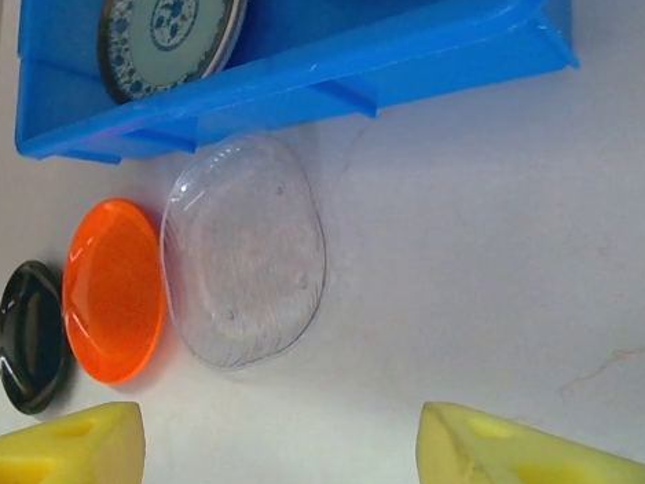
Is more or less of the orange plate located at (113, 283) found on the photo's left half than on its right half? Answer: More.
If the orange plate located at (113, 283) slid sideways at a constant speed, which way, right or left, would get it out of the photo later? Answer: Right.
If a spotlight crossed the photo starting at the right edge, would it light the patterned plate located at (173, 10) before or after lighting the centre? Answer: After.
